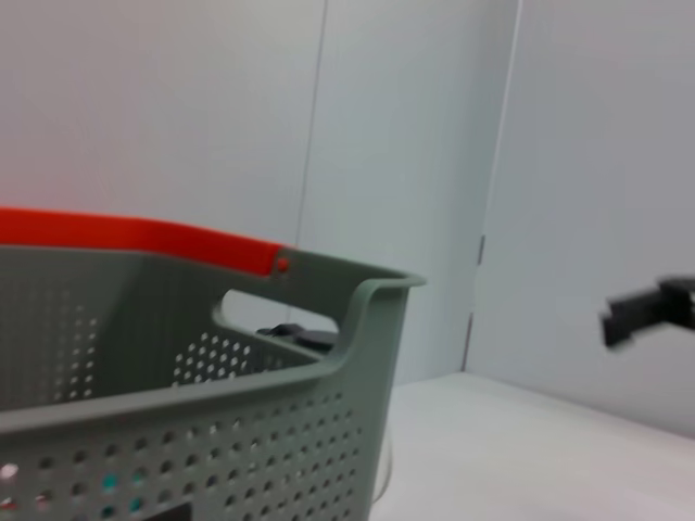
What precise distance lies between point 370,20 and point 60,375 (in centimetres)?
46.6

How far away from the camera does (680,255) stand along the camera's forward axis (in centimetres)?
83.3

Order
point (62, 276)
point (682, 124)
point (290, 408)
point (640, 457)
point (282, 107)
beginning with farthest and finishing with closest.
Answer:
point (682, 124) > point (640, 457) > point (282, 107) > point (62, 276) > point (290, 408)

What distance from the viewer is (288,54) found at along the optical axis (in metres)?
0.61

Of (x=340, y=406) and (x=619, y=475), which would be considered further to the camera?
(x=619, y=475)

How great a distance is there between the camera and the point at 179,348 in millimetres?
473

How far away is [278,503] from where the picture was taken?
274 millimetres

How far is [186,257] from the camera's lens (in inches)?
18.60

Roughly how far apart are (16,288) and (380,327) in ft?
0.82

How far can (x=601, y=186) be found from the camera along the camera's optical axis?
885 millimetres

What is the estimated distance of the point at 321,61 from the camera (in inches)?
25.53

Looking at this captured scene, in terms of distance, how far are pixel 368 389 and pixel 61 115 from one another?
297 mm

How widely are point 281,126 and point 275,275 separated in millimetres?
234

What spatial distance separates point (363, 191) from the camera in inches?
28.94

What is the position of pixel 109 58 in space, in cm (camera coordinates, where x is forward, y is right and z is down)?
(47.7, -16.6, -14.8)

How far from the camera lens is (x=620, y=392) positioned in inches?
34.41

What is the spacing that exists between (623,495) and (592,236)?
0.39 m

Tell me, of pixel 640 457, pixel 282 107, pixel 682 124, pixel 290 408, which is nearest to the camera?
pixel 290 408

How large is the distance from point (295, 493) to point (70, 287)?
0.24 metres

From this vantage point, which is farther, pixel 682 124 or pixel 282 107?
pixel 682 124

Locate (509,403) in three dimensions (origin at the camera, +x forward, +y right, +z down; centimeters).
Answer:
(85.9, 21.9, 18.0)

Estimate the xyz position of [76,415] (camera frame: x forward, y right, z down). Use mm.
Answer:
(188, -74, 42)

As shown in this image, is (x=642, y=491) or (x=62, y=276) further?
(x=642, y=491)
